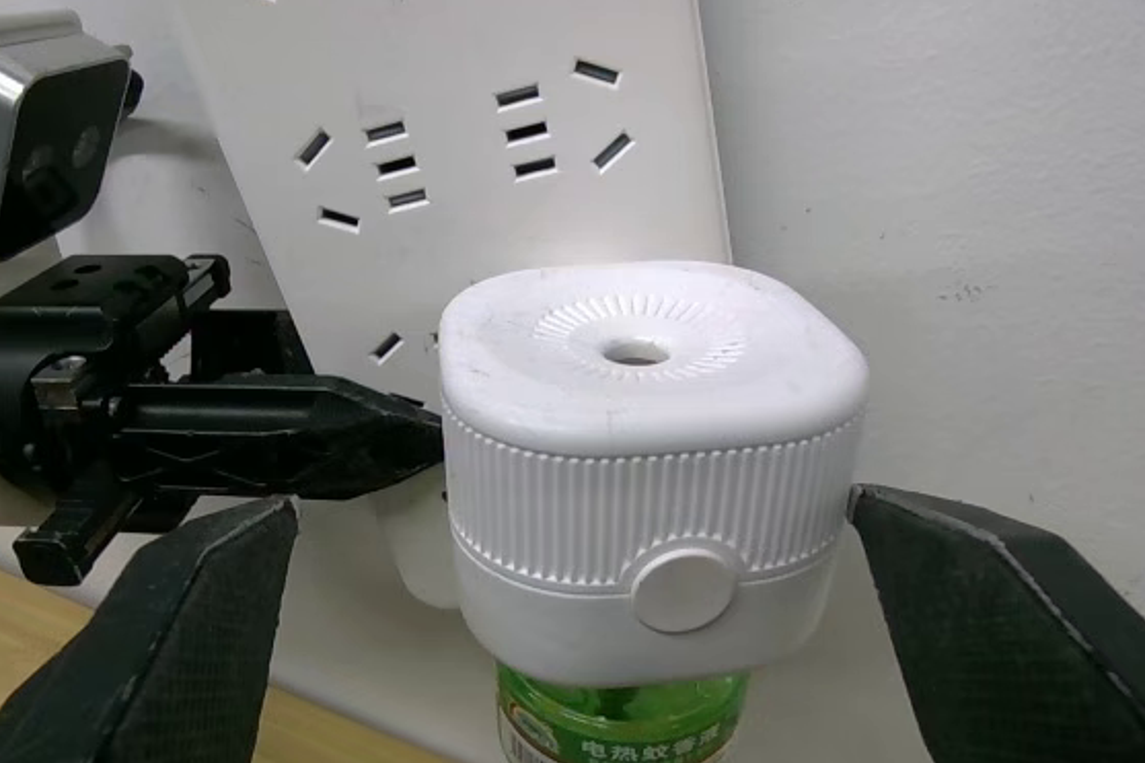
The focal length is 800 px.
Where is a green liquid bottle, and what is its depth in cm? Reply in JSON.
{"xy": [619, 733], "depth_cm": 12.5}
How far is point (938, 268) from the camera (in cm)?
15.4
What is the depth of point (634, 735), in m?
0.125
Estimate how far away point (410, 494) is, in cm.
17.8
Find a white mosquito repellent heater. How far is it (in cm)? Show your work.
Location: (642, 478)
Edges: (447, 481), (854, 465)
Span in pixels = √((854 - 447)² + (481 - 465)²) = 407 px
True span ≈ 5.1 cm
Distance from the camera = focal length · true span / span in pixels = 800 · 5.1 / 407 = 10.0 cm
